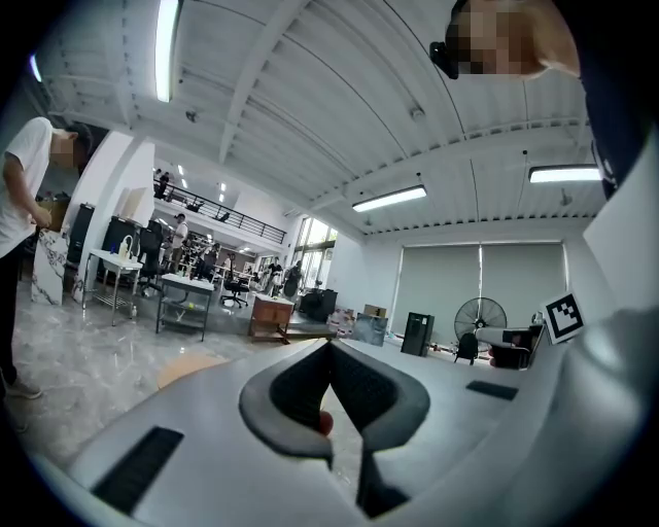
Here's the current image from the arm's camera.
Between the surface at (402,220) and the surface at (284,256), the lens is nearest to the surface at (402,220).
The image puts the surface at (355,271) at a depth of 4.4 metres.
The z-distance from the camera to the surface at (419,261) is 3.4 metres.
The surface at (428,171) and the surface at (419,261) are 2.2 metres apart.
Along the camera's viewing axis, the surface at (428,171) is 1.7 metres out.
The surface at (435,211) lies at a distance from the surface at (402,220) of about 0.8 metres.
